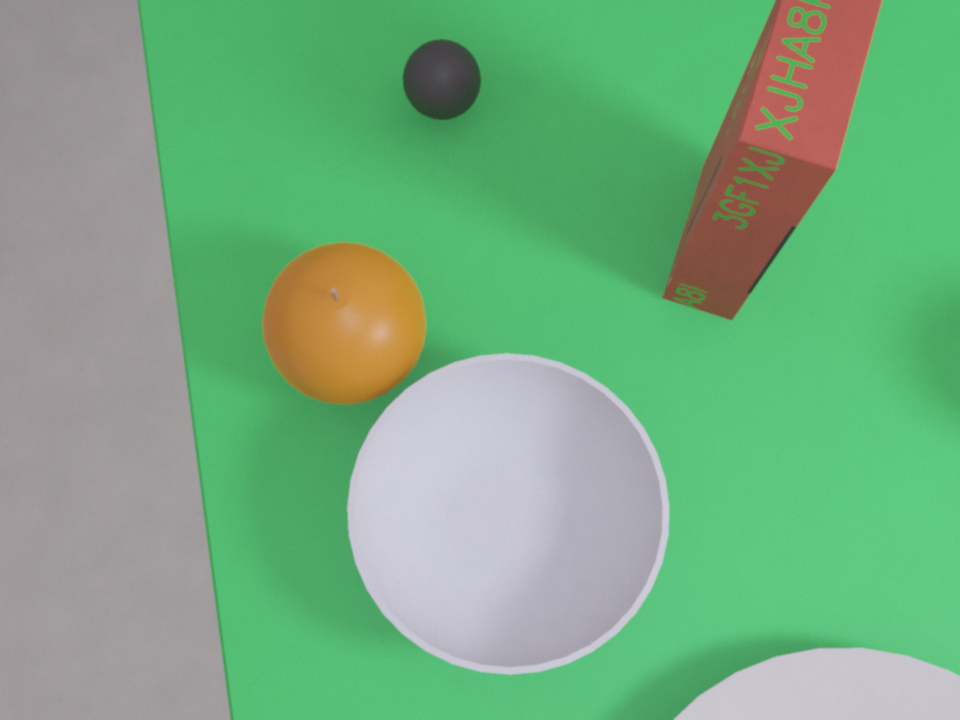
Operator: Is the box seen at [772, 150] nearer to the camera than point [240, 21], or the other way round?
Robot: the box seen at [772, 150]
Operator: Let me know the depth of point [440, 374].
Robot: around 21.3 in
Operator: How far away does the bowl seen at [508, 513] sit from the point where this was shot?
Robot: around 22.2 in
Operator: How far back from the ball seen at [441, 79] is point [174, 332] along the optical axis?
Robot: around 30.5 in
